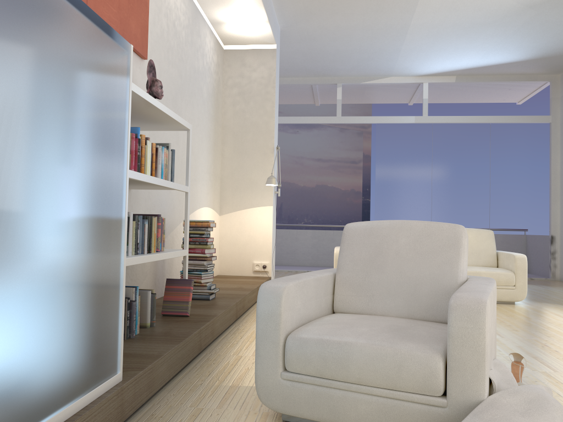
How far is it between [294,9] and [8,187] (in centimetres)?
558

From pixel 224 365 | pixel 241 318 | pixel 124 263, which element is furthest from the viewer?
pixel 241 318

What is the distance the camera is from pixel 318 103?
10.4 metres

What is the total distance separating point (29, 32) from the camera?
1.37m

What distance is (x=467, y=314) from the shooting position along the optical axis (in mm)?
1711

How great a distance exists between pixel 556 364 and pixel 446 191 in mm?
5938

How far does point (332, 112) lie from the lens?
1577cm

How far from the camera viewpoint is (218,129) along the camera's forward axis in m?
6.32

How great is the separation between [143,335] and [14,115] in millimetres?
1812

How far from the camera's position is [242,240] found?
6.42 metres

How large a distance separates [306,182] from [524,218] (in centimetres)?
711

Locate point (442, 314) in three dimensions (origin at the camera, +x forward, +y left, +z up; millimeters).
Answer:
(2260, -748, -478)

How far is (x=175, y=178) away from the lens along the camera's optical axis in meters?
4.67

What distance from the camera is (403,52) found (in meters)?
7.60

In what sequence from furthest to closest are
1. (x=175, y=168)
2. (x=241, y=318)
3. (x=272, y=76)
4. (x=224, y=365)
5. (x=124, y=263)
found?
(x=272, y=76) → (x=175, y=168) → (x=241, y=318) → (x=224, y=365) → (x=124, y=263)

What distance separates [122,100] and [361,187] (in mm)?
14258

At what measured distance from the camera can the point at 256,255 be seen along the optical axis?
6.39 m

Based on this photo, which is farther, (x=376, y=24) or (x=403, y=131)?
(x=403, y=131)

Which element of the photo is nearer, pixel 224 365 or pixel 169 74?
pixel 224 365

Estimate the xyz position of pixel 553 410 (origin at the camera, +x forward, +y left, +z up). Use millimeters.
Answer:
(1661, -926, -681)

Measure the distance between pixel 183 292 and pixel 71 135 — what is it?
207 centimetres

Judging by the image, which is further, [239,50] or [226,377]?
[239,50]

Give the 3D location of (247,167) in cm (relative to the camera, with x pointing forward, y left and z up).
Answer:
(645, 45, 58)
